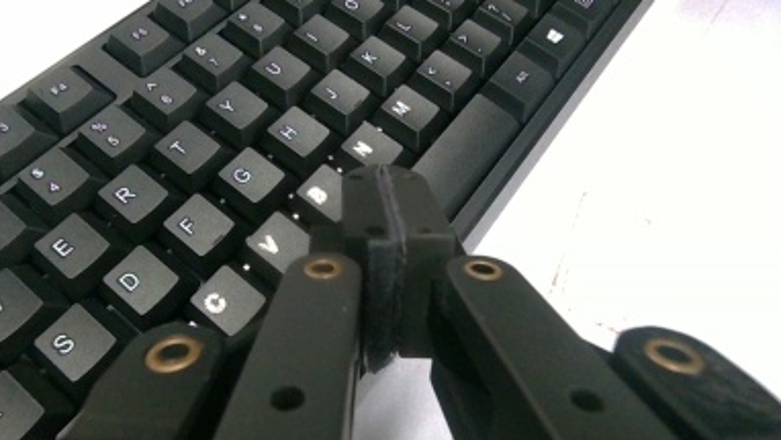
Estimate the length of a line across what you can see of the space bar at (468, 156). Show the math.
Real span ≈ 1.7 cm
Endpoints: (442, 135), (488, 173)
Apparent span = √((488 - 442)² + (173 - 135)²) = 60 px
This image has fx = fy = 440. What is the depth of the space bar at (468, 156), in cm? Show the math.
Distance from the camera = focal length × real span / apparent span = 440 × 1.7 / 60 = 12.5 cm
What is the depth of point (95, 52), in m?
0.134
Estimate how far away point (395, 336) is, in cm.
8.5
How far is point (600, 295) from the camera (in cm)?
12.9
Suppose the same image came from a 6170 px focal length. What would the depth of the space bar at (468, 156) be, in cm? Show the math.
Distance from the camera = focal length × real span / apparent span = 6170 × 1.7 / 60 = 174.8 cm
